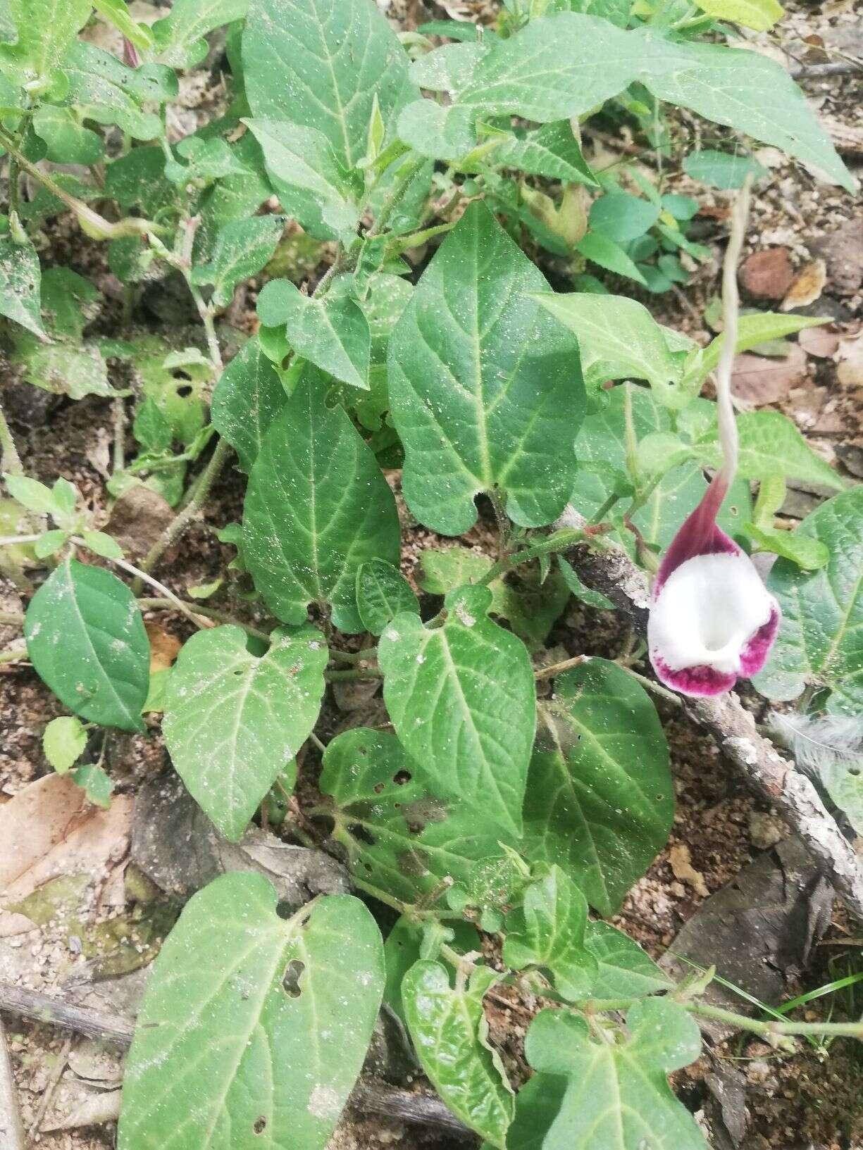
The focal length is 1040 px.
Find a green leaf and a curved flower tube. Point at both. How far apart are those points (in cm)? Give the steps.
Green leaf: at (483, 384), depth ≈ 21.1 cm
Curved flower tube: at (710, 563), depth ≈ 17.3 cm
Offset in the image plane ≈ 5.2 cm
Depth offset = 21.1 - 17.3 = 3.8 cm
Distance = sqrt(offset in the image plane^2 + depth offset^2) = sqrt(5.2^2 + 3.8^2) = 6.4 cm
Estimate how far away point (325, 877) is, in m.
0.230
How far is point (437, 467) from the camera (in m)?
0.212
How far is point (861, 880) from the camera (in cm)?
21.0
